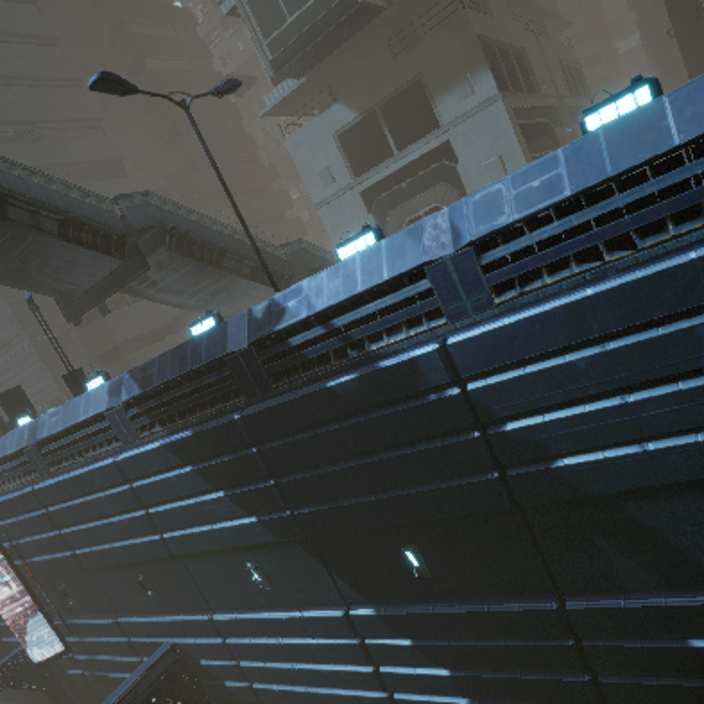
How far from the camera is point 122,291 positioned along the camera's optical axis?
23.6 m

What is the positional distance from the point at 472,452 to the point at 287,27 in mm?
25234

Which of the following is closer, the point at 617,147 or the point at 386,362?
the point at 617,147

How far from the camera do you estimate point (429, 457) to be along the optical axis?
11610mm

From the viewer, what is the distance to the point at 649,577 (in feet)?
33.3

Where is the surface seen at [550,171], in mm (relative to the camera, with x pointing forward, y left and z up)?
(9423, -3281, 2939)

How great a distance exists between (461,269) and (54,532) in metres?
19.5

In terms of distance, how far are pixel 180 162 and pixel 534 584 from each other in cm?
4980

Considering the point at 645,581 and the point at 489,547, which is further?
the point at 489,547

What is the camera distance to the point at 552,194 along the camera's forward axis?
9276 mm

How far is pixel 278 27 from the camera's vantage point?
28885 millimetres

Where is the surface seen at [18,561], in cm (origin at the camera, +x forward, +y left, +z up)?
(2488, 1414, -902)

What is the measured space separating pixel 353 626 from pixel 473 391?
834 centimetres

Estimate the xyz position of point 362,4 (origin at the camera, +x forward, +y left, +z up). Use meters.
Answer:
(26.31, -0.58, 15.13)

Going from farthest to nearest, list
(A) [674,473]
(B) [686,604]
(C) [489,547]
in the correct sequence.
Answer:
(C) [489,547] → (B) [686,604] → (A) [674,473]

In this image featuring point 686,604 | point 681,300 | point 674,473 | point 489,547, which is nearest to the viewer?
point 681,300

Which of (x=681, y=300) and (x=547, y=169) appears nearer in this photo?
(x=681, y=300)

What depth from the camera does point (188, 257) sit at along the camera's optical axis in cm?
2127

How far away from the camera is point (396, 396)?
37.7 feet

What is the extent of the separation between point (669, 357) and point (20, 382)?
143 ft

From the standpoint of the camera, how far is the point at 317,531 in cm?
1420

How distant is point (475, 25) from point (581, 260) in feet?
72.5

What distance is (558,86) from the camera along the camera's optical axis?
122 ft
